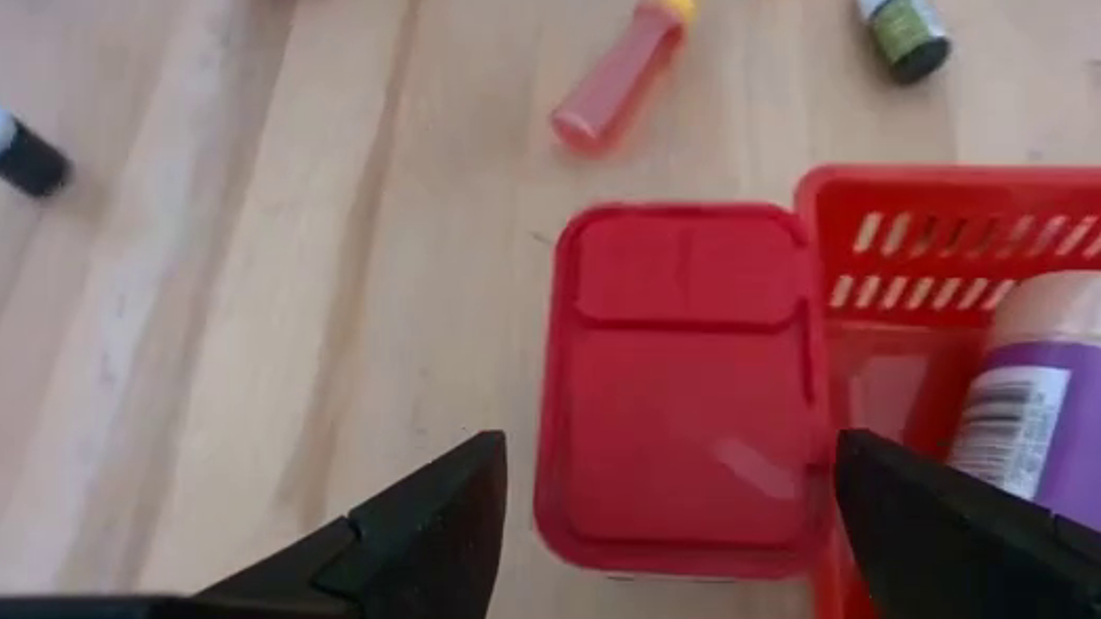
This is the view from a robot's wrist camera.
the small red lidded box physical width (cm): 5
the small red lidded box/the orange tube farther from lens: orange tube
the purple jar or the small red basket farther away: small red basket
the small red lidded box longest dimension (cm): 6
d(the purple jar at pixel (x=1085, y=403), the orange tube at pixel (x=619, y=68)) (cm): 16
